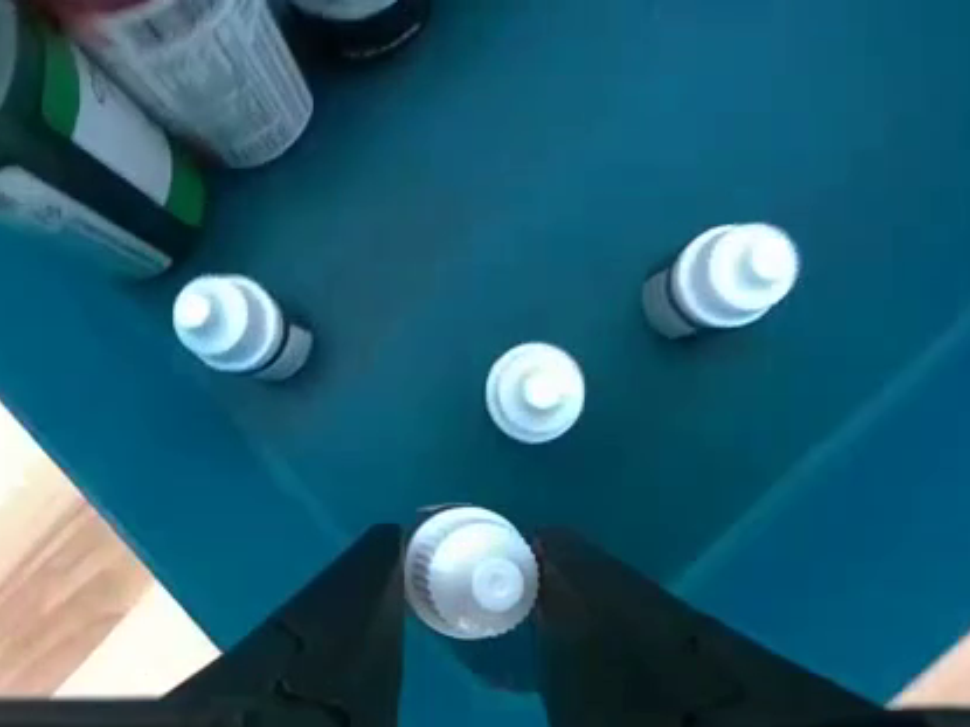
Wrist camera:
**Question:** tool tip to the smooth teal tray located at (959, 211), distance please
Use millimetres.
**Answer:** 137 millimeters

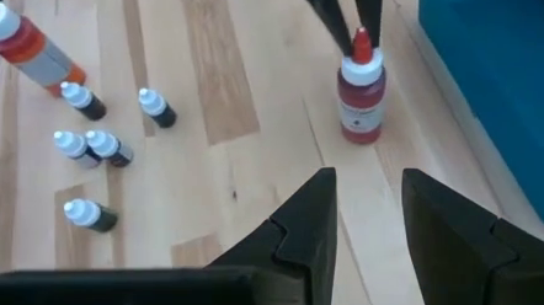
**Question:** tool tip to the orange-tipped bottle located at (16, 46), distance please
Use millimetres.
**Answer:** 330 millimeters

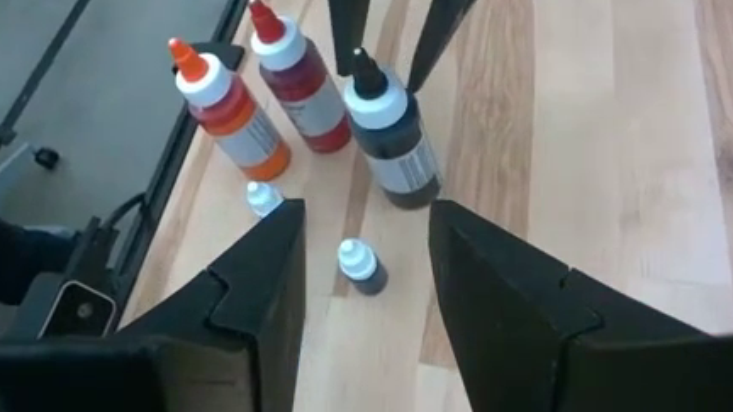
**Question:** tool tip to the orange squeeze bottle located at (226, 114), distance please
Use millimetres.
**Answer:** 207 millimeters

